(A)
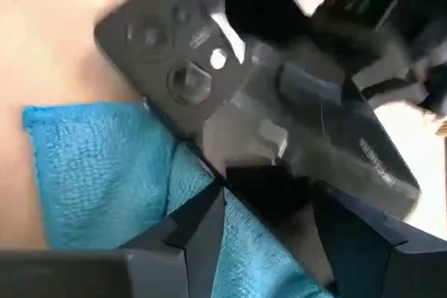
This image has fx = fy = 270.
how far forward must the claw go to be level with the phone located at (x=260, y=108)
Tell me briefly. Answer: Still 15 millimetres.
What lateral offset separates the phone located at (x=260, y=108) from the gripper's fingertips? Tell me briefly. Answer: Approximately 7 millimetres to the left.
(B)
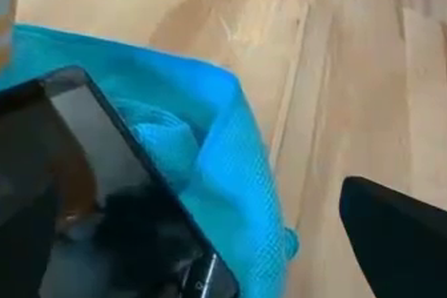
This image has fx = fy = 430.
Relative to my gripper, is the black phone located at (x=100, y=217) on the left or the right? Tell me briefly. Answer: Should be left.
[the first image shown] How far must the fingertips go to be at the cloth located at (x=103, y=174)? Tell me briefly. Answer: I'd put it at 67 millimetres.
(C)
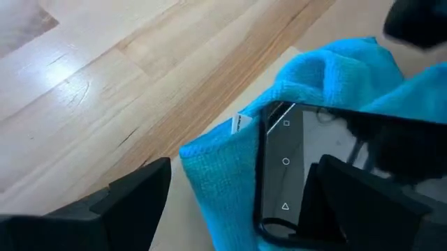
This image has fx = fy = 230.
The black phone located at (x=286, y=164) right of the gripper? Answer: yep
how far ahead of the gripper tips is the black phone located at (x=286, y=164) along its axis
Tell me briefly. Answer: Still 5 millimetres.
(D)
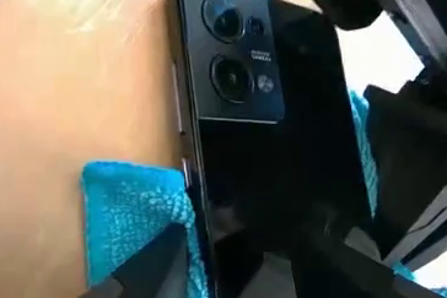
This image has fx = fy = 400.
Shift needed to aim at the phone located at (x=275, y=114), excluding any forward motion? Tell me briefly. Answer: Adjust 9 millimetres to the right and 29 millimetres up.
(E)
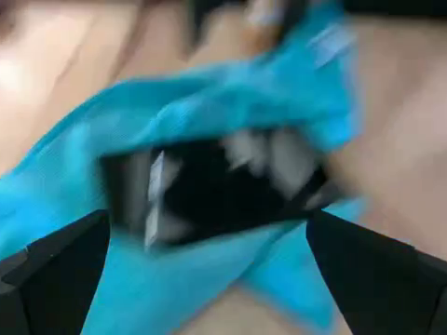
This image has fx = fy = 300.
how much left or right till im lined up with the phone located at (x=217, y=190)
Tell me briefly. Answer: My estimate is 12 millimetres to the right.
